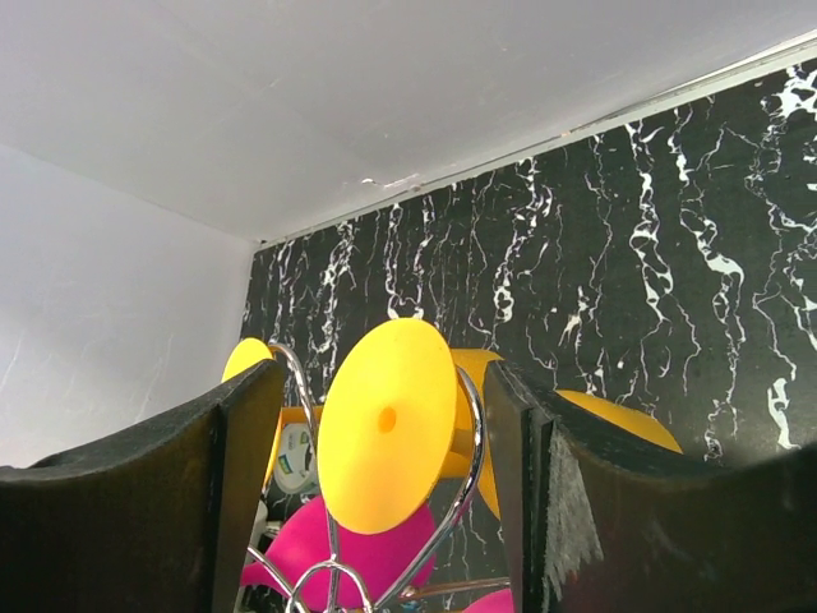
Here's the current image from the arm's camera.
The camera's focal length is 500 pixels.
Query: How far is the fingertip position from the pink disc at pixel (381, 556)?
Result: 226 mm.
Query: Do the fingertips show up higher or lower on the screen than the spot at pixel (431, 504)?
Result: Higher.
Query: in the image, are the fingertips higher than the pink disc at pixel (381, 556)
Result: Yes.
